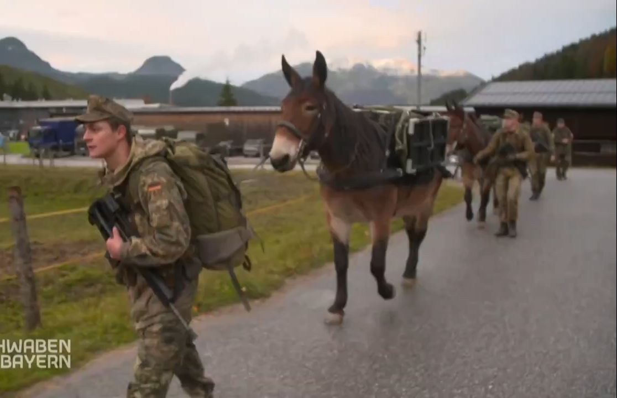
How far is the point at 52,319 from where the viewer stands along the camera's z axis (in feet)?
17.5

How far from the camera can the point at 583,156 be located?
8531 millimetres

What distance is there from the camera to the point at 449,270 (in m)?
7.91

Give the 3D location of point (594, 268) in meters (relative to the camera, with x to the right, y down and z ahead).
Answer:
(3.33, 0.81, 8.16)

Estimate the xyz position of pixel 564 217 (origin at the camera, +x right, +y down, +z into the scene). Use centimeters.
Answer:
(452, 33, 1239)

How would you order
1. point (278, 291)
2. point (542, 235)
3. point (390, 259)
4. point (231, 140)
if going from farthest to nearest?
point (542, 235), point (390, 259), point (278, 291), point (231, 140)

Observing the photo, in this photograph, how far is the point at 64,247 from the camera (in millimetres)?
6480

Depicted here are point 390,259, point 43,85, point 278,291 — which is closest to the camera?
point 43,85

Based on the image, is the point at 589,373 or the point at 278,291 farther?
the point at 278,291

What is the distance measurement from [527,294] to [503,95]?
2486 mm

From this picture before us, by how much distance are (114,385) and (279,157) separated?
1.75 metres

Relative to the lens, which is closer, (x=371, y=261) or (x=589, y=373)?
(x=589, y=373)

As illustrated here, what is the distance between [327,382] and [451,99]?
4.29 meters

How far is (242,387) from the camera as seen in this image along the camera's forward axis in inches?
174

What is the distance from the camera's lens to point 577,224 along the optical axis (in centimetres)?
1171

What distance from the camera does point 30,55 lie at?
172 inches

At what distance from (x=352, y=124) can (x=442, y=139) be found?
1810 mm

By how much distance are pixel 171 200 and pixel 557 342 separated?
3.62m

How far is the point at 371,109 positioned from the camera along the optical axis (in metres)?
6.15

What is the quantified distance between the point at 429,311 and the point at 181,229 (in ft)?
12.2

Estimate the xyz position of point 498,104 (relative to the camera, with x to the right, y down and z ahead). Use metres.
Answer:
(2.29, -1.14, 8.41)

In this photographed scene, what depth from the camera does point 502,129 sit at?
9.17 meters

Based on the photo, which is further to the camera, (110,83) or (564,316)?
(564,316)
